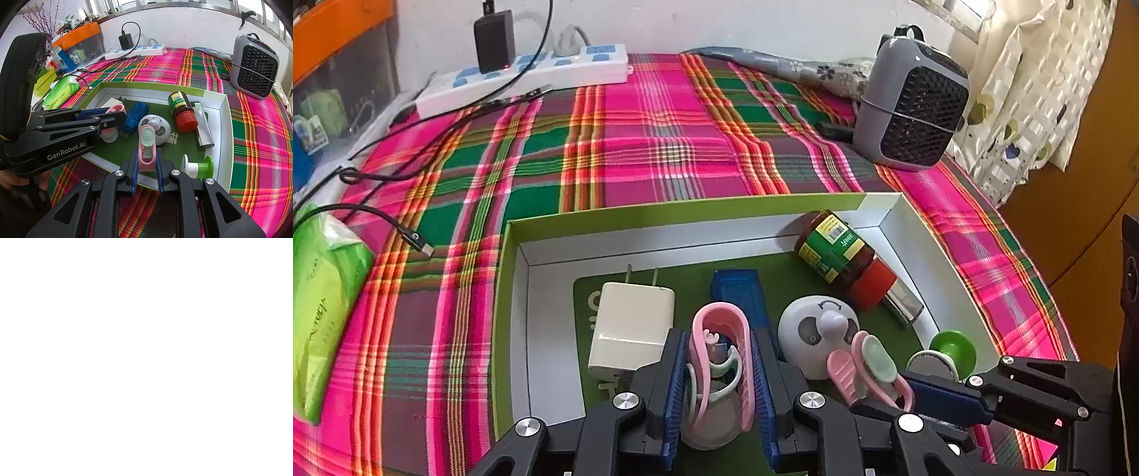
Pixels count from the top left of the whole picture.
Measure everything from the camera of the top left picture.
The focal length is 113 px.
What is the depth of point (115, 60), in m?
0.40
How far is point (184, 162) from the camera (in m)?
0.10
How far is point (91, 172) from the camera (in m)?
0.14
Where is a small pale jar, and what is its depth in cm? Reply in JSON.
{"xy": [110, 136], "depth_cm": 15.4}
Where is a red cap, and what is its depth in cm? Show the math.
Pixel: (186, 121)
Endpoints: (176, 125), (196, 118)
Size in pixels = sqrt((196 - 176)^2 + (125 - 118)^2) = 21 px
Actual size ≈ 2.6 cm
Depth = focal length * actual size / size in pixels = 113 * 2.6 / 21 = 14.0 cm
